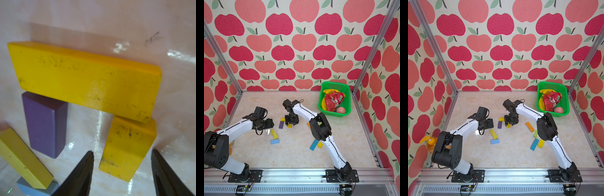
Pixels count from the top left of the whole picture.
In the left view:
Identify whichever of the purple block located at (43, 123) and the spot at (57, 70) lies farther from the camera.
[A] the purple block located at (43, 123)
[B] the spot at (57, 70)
[A] the purple block located at (43, 123)
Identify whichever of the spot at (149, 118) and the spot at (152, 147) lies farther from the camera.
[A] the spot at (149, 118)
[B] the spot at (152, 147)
[B] the spot at (152, 147)
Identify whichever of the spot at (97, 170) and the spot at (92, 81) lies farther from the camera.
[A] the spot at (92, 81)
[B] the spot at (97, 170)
[B] the spot at (97, 170)
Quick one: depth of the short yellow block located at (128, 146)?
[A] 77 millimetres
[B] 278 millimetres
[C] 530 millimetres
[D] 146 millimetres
[A] 77 millimetres
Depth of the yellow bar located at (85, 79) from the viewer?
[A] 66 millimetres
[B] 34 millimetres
[A] 66 millimetres
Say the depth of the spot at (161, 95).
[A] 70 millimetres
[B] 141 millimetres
[A] 70 millimetres
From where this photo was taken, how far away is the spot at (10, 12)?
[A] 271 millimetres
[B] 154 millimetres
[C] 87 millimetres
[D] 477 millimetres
[C] 87 millimetres
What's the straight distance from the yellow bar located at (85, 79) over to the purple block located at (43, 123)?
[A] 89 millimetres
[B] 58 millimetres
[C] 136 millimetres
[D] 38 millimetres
[B] 58 millimetres
